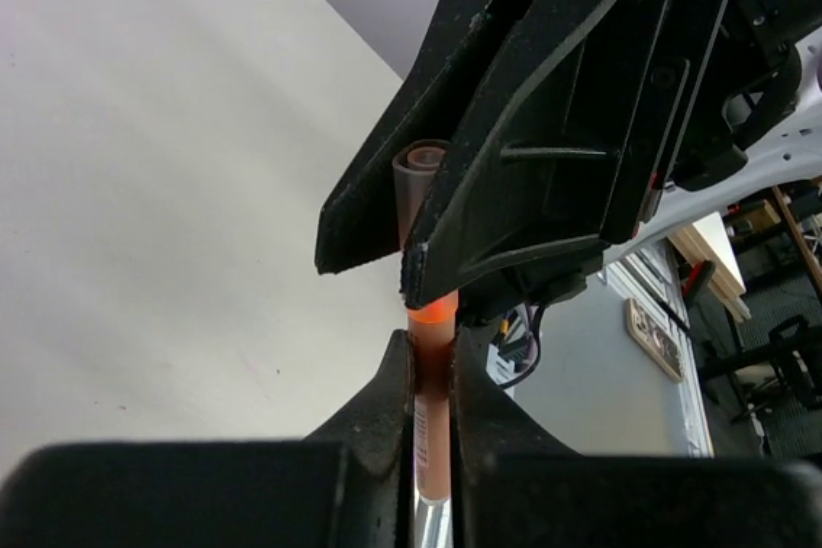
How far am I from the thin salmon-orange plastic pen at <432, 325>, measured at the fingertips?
3.1 cm
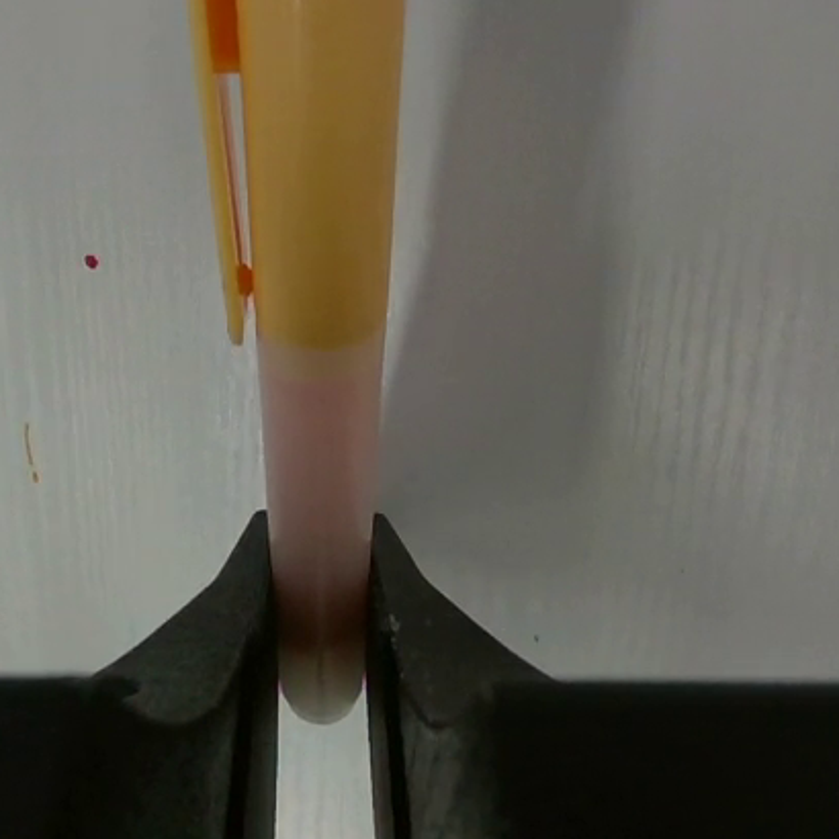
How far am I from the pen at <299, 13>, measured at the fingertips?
9.8 cm
